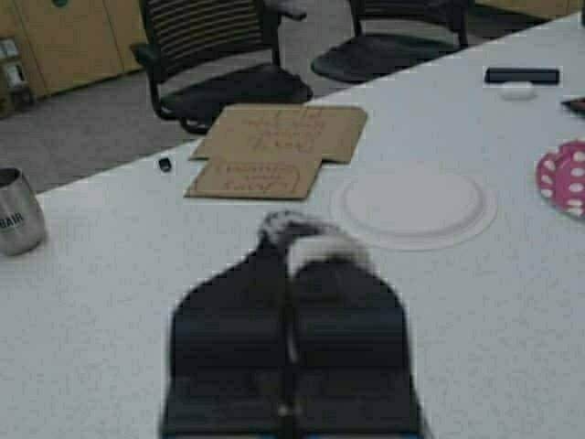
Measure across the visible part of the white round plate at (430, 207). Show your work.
Physical size ≈ 20.4 cm
Endpoints: (331, 207), (496, 207)
Apparent size = 496 − 331 = 165 px
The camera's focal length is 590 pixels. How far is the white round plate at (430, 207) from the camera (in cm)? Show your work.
Depth = focal length × physical size ÷ apparent size = 590 × 20.4 ÷ 165 = 72.9 cm
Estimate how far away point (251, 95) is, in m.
1.804
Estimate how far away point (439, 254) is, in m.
0.653
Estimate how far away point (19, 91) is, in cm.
332.7
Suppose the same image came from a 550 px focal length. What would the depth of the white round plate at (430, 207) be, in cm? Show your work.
Depth = focal length × physical size ÷ apparent size = 550 × 20.4 ÷ 165 = 68.0 cm
